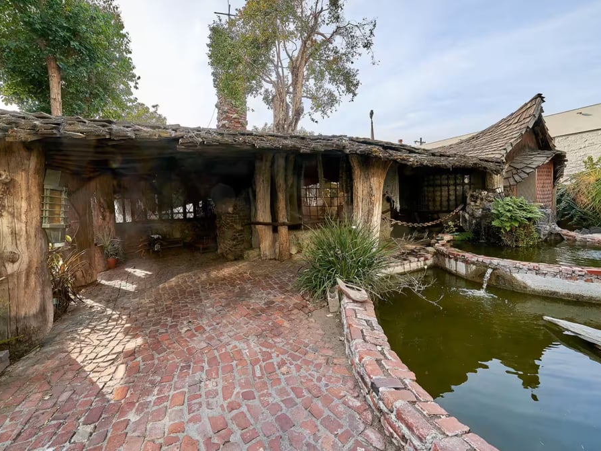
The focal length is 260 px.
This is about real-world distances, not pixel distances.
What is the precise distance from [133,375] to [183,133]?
9.66 feet

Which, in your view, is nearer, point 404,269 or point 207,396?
point 207,396

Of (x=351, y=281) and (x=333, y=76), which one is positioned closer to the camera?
(x=351, y=281)

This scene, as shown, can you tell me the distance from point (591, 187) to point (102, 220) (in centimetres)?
1568

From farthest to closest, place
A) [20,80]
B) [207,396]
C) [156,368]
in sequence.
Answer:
[20,80], [156,368], [207,396]

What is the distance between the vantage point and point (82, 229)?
576 cm

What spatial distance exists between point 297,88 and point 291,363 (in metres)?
12.4

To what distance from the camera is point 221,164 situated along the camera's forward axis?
7297 millimetres

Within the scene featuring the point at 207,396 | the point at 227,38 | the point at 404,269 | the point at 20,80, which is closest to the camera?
the point at 207,396

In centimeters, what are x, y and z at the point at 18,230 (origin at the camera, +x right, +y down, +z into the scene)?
(-326, 5, 314)

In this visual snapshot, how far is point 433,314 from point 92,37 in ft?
43.8

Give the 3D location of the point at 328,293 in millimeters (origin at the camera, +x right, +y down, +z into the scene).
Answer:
(428, 1022, 3916)

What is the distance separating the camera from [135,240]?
9965mm

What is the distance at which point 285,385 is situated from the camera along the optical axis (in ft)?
7.90

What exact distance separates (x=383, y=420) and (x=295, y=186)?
236 inches

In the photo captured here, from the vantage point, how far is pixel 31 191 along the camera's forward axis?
3.24 meters

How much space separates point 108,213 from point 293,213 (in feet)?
17.4

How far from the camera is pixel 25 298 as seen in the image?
127 inches

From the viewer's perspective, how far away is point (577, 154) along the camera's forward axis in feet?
41.3

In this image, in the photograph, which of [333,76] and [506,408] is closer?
[506,408]

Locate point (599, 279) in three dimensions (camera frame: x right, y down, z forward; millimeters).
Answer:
(5334, 968, 4468)

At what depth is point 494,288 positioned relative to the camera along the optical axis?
5322 millimetres

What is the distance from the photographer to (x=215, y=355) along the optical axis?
2.92 meters
